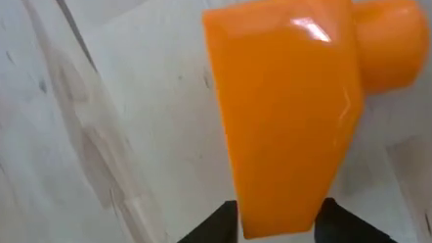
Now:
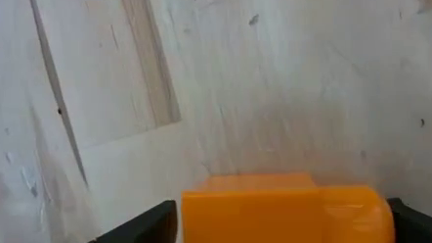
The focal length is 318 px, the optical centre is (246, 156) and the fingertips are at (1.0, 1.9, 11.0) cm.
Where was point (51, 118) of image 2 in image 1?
[45, 3]
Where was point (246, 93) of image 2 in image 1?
out of view
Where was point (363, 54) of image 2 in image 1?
out of view
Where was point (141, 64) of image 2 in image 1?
out of view
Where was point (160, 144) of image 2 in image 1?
[164, 9]
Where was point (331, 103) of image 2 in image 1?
out of view
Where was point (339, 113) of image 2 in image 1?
out of view
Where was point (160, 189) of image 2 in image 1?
[171, 54]
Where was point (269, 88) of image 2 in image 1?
out of view
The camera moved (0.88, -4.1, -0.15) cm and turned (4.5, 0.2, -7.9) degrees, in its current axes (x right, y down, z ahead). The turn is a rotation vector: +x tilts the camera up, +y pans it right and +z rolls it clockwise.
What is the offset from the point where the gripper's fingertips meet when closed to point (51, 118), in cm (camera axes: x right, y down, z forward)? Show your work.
Match in image 1: (45, 3)
Lens distortion: small
Corrected for the turn = (45, 3) rotated by (-4.5, -0.2, 7.9) degrees = (71, 7)
Parallax in y = 7 - 118 = -111 px
Pixels from centre = 7 - 156 = -149 px
Depth = (focal length × move down - pixels from centre × move ahead) / parallax = (318 × (-4.1) - (-149) × (-0.15)) / (-111) = (-1303.8 - 22.35) / (-111) = -1326.15 / (-111) = 11.9 cm
Right of the camera = (x - centre x) × depth / focal length = (51 - 246) × 11.9 / 318 = -7.3 cm
Down from the camera = (y - centre y) × depth / focal length = (118 - 156) × 11.9 / 318 = -1.4 cm
Offset = (right, down, depth) - fingertips = (-7.3, -1.4, 11.9) - (1.0, 1.9, 11.0) = (-8.3, -3.3, 0.9) cm
Between the fingers? no
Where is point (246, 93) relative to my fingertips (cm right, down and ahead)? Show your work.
Match in image 1: out of view, so can't triangulate
Depth by eye ≈ 10.9 cm
Right of the camera = (x - centre x) × depth / focal length = (246 - 246) × 10.9 / 318 = 0.0 cm
Down from the camera = (y - centre y) × depth / focal length = (93 - 156) × 10.9 / 318 = -2.2 cm
Offset = (right, down, depth) - fingertips = (0.0, -2.2, 10.9) - (1.0, 1.9, 11.0) = (-1.0, -4.1, -0.1) cm
Between the fingers? no
